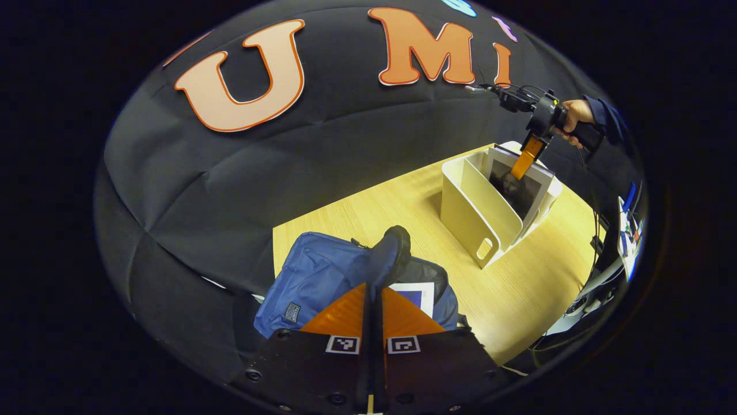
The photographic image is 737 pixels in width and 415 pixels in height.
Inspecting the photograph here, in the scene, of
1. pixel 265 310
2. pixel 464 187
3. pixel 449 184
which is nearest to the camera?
pixel 265 310

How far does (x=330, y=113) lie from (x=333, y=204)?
37.1 centimetres

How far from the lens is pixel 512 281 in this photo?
32.0 centimetres

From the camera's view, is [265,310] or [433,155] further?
[433,155]

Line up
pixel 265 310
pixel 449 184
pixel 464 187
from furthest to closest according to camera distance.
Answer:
pixel 464 187 → pixel 449 184 → pixel 265 310

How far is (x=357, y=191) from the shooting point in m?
0.674

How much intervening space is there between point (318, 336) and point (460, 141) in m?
0.824

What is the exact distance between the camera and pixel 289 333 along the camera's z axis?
66mm

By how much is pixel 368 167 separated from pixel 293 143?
0.262 metres

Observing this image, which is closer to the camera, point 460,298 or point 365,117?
point 460,298

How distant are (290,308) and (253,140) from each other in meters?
0.455

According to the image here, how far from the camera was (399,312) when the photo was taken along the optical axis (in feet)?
0.321

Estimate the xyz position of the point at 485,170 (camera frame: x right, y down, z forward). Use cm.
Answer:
(31.9, -12.8, 41.0)

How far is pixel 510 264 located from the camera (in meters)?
0.352

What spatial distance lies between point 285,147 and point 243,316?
64.4 centimetres

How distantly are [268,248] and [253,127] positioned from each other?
19.88 inches

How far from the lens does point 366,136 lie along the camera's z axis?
1.609 ft

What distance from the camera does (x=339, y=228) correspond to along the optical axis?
587 millimetres

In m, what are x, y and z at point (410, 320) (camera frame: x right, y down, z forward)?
(0.025, 0.071, 0.088)

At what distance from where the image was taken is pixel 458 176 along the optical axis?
445mm

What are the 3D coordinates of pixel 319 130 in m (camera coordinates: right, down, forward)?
(-0.123, -0.240, 0.425)

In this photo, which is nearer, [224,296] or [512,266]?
[512,266]

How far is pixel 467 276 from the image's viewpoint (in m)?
0.376
